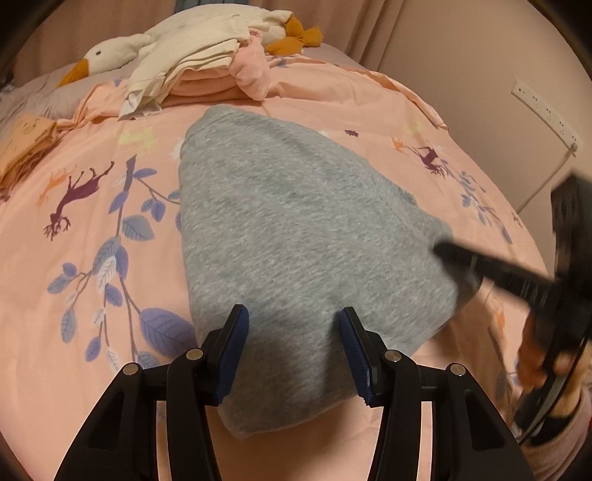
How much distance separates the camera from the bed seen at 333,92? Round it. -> 45 cm
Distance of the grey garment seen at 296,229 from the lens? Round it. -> 14 cm
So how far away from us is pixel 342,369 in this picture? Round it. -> 10 cm
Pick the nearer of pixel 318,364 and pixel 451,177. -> pixel 318,364
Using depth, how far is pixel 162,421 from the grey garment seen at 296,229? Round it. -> 15 cm
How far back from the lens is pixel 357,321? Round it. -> 10 cm
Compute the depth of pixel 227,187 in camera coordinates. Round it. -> 15 cm
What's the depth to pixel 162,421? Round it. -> 9 cm
